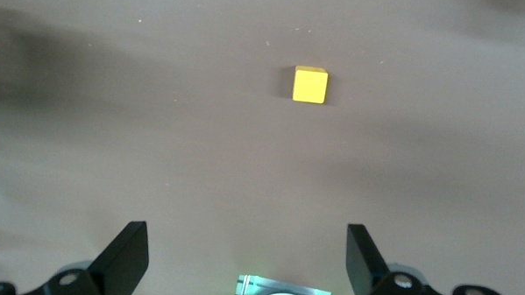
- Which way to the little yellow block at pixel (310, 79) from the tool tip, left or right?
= right
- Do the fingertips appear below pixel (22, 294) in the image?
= no
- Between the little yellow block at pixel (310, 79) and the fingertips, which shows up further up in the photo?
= the little yellow block at pixel (310, 79)
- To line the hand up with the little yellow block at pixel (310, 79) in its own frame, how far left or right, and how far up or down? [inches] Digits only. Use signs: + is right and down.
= 2.9, -2.5
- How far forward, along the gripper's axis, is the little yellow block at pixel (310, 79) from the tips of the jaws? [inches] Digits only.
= 15.0
